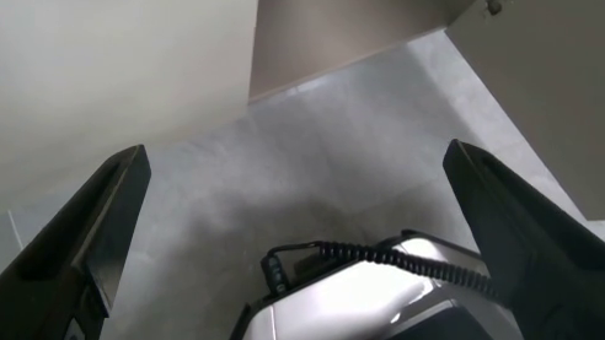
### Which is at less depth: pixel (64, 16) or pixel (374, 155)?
pixel (64, 16)

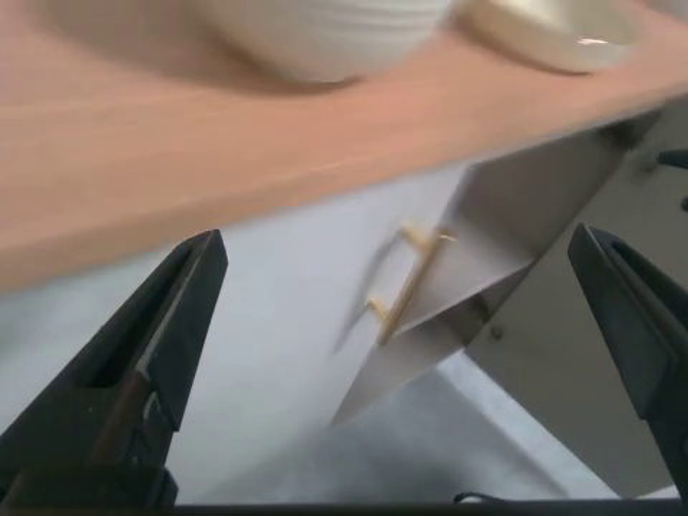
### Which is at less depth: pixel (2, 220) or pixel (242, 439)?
pixel (2, 220)

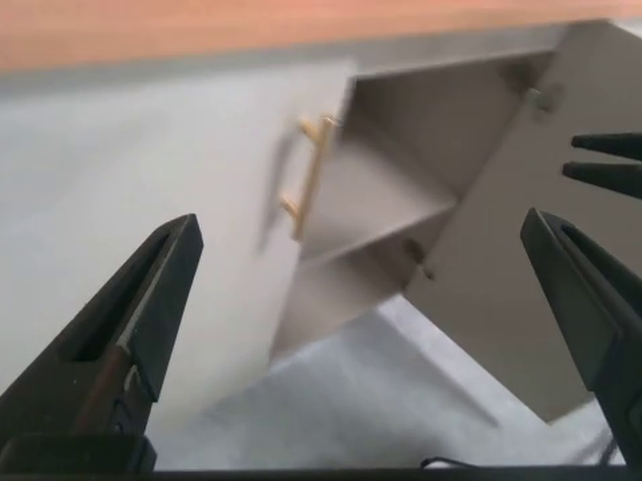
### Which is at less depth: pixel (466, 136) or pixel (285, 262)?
pixel (285, 262)

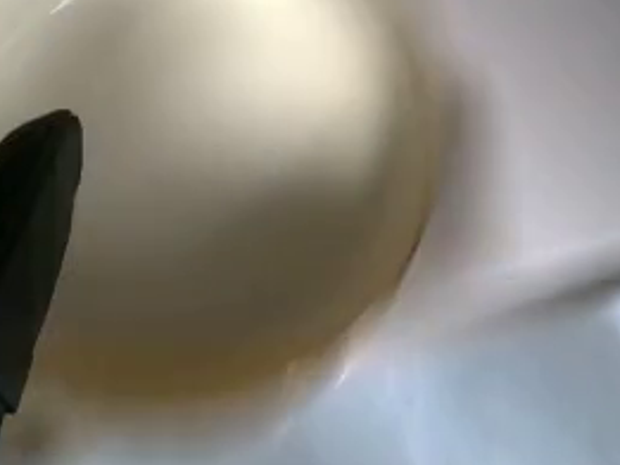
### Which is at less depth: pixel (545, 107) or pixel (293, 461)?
pixel (545, 107)

